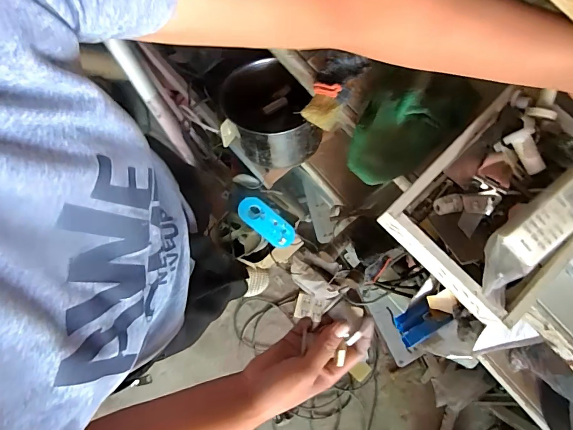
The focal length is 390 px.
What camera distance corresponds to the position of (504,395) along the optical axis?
45.80 inches

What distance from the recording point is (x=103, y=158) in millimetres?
243

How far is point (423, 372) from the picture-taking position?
126.4 centimetres

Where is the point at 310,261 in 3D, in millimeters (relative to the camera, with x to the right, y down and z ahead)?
(86, 154, 1298)

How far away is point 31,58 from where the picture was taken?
172mm

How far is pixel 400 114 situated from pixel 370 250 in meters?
0.266

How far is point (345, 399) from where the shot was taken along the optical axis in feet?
4.270

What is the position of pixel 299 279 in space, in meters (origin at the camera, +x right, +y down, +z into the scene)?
(0.047, 0.212, 1.271)

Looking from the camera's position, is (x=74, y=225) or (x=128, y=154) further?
(x=128, y=154)

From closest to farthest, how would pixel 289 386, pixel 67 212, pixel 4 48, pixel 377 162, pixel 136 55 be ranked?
pixel 4 48 < pixel 67 212 < pixel 289 386 < pixel 377 162 < pixel 136 55

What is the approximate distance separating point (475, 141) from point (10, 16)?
1.413 feet

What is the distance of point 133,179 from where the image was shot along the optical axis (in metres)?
0.278

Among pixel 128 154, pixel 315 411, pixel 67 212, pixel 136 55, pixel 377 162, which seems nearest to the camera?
pixel 67 212

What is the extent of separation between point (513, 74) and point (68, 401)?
0.404 metres

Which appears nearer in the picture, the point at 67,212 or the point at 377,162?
the point at 67,212

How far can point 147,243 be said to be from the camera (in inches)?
12.42

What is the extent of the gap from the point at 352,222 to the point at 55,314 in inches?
21.90

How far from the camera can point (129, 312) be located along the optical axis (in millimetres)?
298

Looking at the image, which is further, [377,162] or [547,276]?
[377,162]

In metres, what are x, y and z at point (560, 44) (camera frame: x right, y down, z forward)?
(0.209, -0.130, 0.275)

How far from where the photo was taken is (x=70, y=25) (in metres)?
0.186

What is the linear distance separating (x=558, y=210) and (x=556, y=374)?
51.2 cm

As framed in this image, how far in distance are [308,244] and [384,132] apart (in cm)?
83.3
